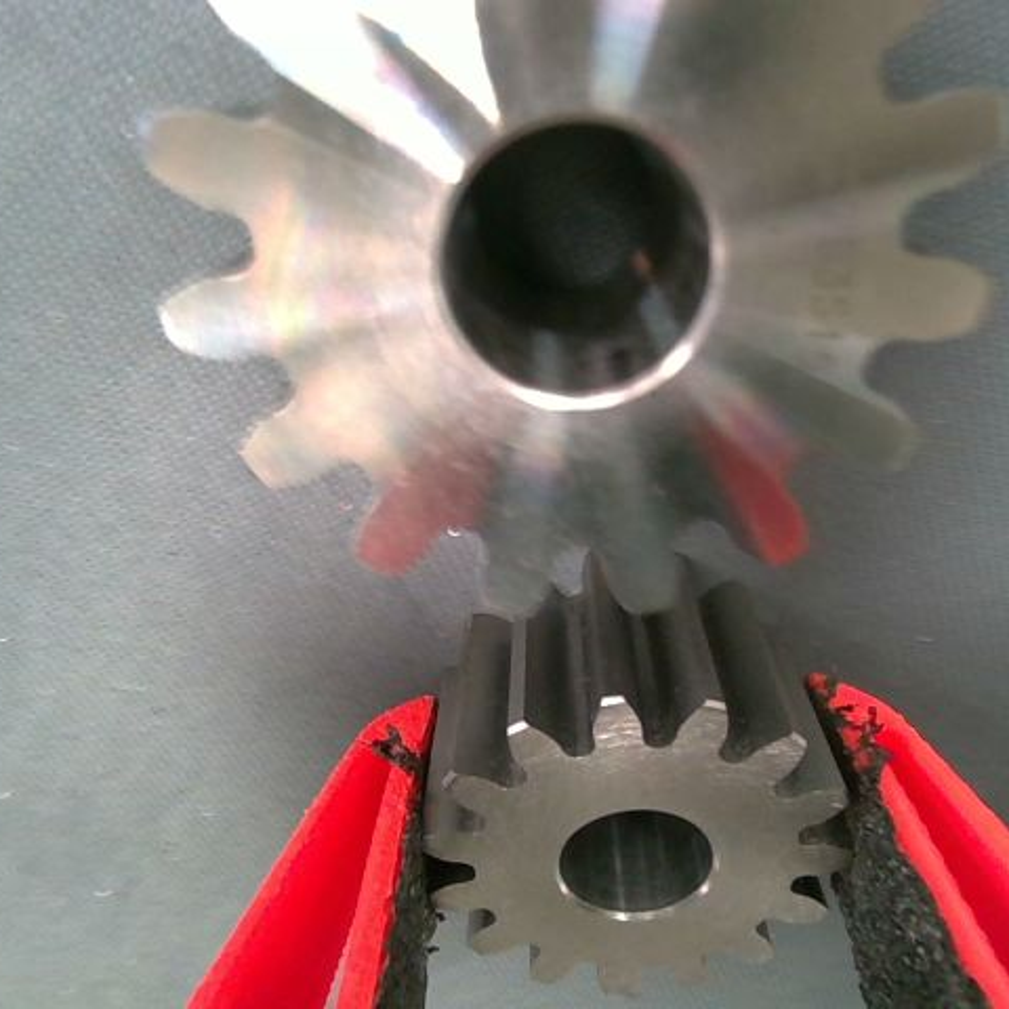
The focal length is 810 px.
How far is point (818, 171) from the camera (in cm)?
6.2
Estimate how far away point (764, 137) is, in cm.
6.0
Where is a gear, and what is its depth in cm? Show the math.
Pixel: (585, 268)
Endpoints: (162, 306), (984, 306)
Size in pixels = 984 − 162 = 822 px
Real size ≈ 7.2 cm
Distance from the camera = focal length × real size ÷ size in pixels = 810 × 7.2 ÷ 822 = 7.1 cm
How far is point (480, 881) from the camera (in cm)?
7.7
